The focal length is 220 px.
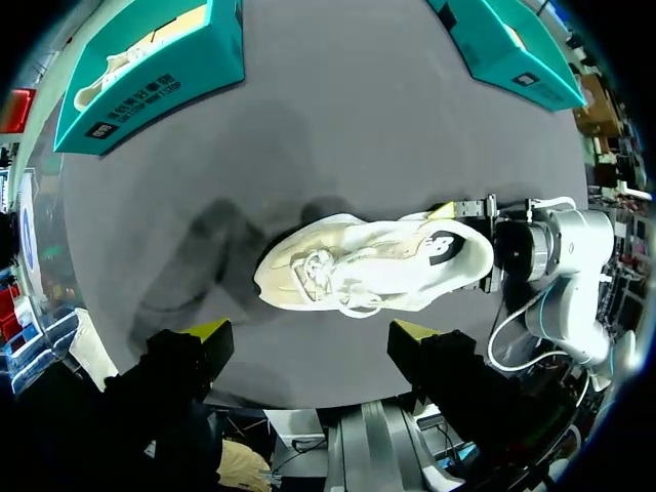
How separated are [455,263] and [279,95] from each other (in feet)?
1.097

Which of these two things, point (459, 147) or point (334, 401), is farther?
point (334, 401)

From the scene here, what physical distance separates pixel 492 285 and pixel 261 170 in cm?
35.1

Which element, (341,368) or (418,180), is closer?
(418,180)

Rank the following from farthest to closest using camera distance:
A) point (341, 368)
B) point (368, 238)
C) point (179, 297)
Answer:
point (341, 368) > point (179, 297) > point (368, 238)

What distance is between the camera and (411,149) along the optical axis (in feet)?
0.880

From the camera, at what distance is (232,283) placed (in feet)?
1.006

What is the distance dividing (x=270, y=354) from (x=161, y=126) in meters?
0.436

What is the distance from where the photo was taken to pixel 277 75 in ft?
0.795

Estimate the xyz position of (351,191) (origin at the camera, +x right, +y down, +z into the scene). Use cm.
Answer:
(4.0, -7.2, 28.1)

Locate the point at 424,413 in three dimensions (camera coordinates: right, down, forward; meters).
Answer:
(0.470, 0.761, 0.672)

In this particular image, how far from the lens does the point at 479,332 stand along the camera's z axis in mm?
335

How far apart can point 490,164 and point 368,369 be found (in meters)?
0.425

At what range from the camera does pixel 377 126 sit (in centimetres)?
26.2

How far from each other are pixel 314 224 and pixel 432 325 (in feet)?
0.880

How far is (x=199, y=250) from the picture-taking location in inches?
11.65

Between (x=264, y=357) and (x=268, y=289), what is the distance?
17.3 cm

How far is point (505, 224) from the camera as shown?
8.23 inches

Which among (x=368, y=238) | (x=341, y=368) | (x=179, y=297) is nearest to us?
(x=368, y=238)

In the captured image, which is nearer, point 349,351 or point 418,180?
point 418,180

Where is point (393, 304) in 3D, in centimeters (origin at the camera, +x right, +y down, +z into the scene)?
(7.9, 6.6, 22.3)

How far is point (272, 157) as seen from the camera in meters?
0.271

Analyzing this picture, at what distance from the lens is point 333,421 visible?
0.644 meters
